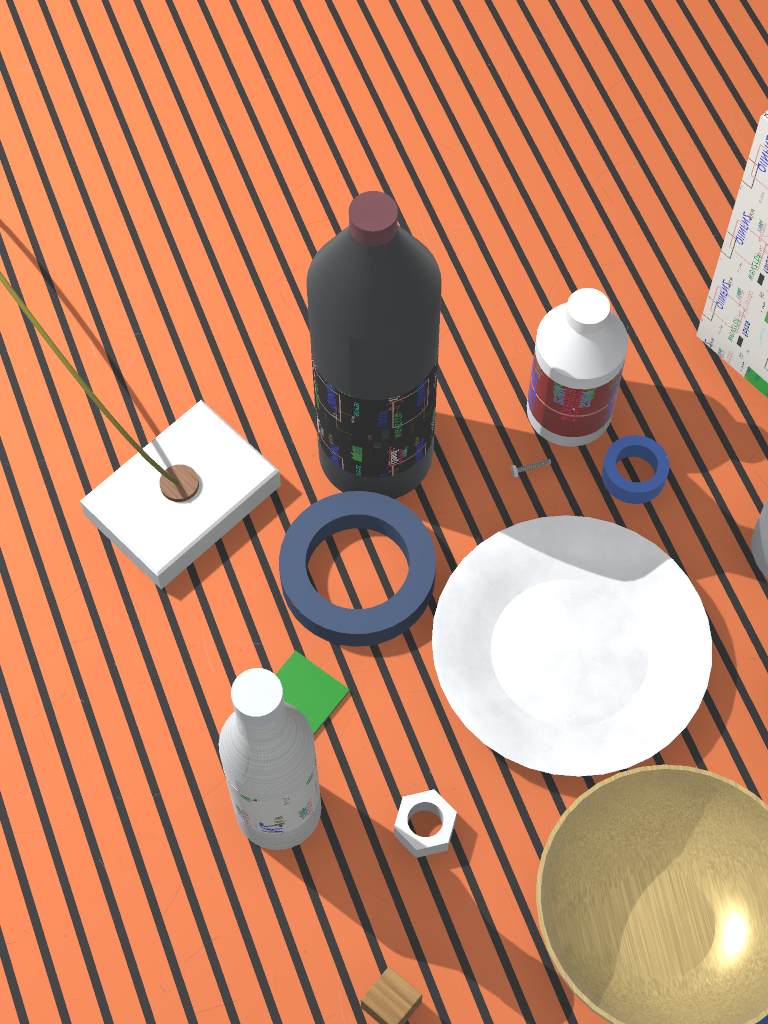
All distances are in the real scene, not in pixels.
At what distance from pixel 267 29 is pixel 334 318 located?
0.51 metres

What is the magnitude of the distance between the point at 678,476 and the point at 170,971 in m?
0.52

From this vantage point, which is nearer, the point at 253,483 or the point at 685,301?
the point at 253,483

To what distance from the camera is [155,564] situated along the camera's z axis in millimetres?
1302

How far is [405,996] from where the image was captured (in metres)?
1.17

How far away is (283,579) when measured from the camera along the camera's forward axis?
1301 mm

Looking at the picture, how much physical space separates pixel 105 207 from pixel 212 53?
0.18m

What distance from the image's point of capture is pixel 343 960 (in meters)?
1.20

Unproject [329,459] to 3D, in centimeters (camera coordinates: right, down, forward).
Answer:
(-4.0, -3.9, 132.8)

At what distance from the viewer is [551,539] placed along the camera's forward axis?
1.32m

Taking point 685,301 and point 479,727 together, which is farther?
point 685,301

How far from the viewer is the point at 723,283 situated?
133.8 centimetres

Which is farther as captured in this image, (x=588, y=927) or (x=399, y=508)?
(x=399, y=508)

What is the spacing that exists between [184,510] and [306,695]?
0.17 meters

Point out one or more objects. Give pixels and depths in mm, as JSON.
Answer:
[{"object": "bottle", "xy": [576, 369], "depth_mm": 1281}]

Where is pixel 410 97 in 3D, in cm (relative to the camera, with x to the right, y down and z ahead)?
(2.3, -35.2, 152.3)

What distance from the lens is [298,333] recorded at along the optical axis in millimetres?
1421

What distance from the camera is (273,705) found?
1.04 meters
